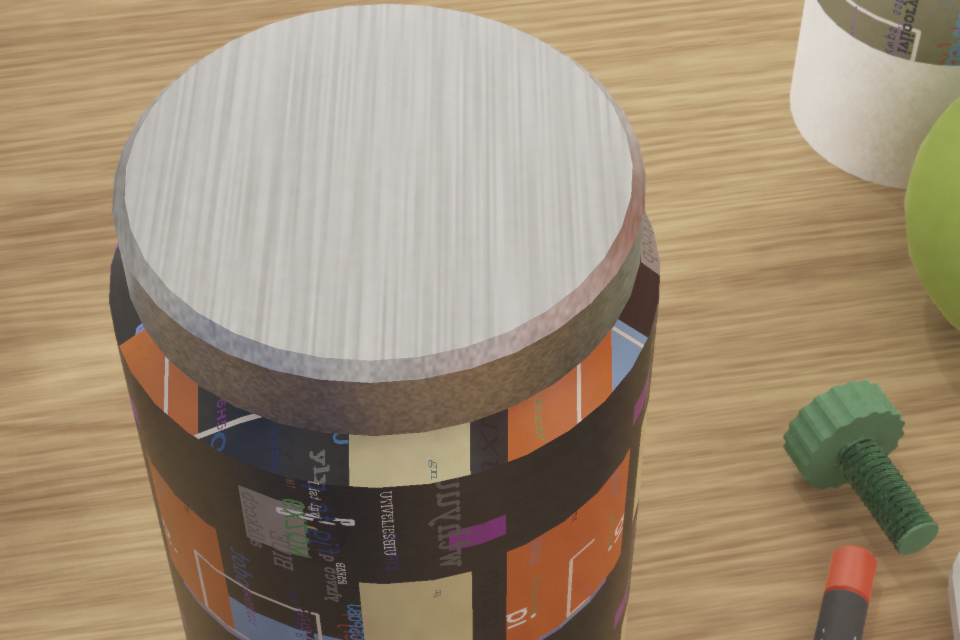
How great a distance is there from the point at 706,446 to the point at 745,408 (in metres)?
0.014

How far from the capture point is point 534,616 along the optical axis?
11.09 inches

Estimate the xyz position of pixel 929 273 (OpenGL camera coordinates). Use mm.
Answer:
(97, 10, -398)

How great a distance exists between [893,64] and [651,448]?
0.107m

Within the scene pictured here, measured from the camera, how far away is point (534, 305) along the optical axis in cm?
24.0

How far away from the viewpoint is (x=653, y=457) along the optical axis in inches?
15.76

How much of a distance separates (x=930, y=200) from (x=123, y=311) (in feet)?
0.645

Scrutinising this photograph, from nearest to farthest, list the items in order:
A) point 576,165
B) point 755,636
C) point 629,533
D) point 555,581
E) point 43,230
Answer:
point 576,165, point 555,581, point 629,533, point 755,636, point 43,230

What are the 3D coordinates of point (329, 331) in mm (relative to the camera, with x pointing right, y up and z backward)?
(-19, -1, -237)

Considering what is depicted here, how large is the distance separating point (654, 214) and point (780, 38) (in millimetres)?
75

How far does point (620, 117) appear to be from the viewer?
26.4 centimetres

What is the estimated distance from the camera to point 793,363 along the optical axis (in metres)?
0.417

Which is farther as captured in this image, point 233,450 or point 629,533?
point 629,533

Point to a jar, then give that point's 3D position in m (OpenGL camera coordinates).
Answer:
[389,332], at (-0.012, -0.002, -0.237)

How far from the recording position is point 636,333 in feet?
0.857

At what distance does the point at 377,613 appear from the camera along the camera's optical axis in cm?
26.9

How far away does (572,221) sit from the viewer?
9.83 inches

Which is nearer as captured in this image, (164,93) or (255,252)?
(255,252)
